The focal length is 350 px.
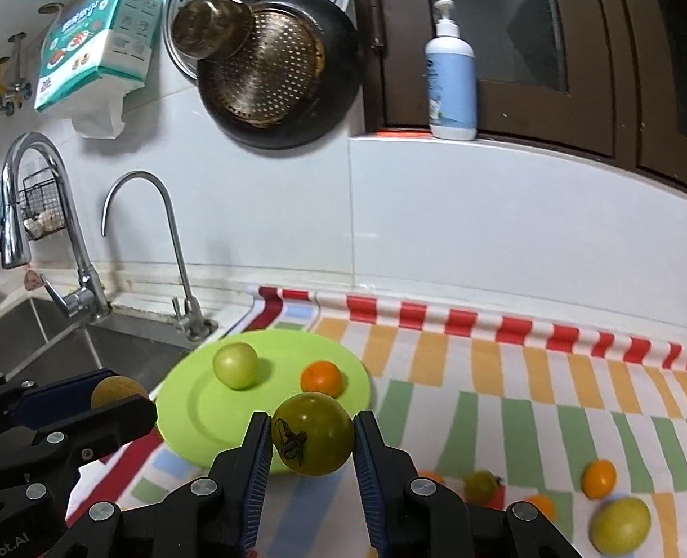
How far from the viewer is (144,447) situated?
0.873ft

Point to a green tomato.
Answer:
(313, 434)

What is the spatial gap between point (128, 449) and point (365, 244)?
0.378m

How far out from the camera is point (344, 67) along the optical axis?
352 millimetres

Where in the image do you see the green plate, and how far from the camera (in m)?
(195, 409), 0.315 m

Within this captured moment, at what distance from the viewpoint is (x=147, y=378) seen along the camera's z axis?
403 mm

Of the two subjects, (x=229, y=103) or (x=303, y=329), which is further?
(x=303, y=329)

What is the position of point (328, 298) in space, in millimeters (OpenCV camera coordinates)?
(-21, 27, 483)

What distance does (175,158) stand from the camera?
1.613 feet

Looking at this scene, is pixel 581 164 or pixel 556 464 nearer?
pixel 556 464

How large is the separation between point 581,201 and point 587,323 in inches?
6.48

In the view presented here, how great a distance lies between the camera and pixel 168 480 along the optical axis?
0.776 ft

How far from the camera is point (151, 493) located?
0.221 metres

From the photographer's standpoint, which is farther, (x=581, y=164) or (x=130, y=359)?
(x=130, y=359)

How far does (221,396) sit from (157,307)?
310mm

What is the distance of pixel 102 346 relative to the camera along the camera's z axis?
479 mm

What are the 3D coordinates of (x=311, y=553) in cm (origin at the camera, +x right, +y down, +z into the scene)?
(-1.9, 19.1, 18.7)

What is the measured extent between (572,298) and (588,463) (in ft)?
0.753

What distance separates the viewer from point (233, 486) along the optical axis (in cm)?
7.3
